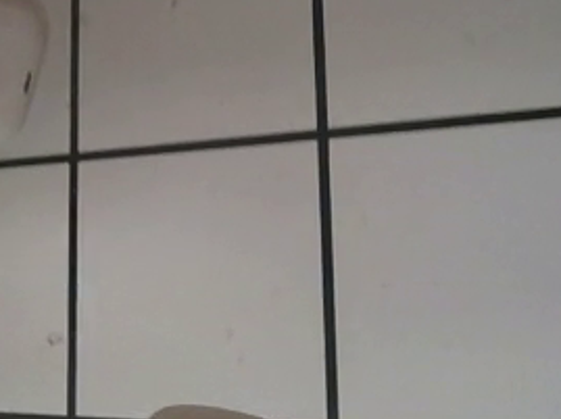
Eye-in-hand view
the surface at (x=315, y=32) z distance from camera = 29.0 centimeters
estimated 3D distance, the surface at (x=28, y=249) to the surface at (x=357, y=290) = 13.1 centimeters
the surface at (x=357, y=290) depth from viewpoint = 27.7 centimeters
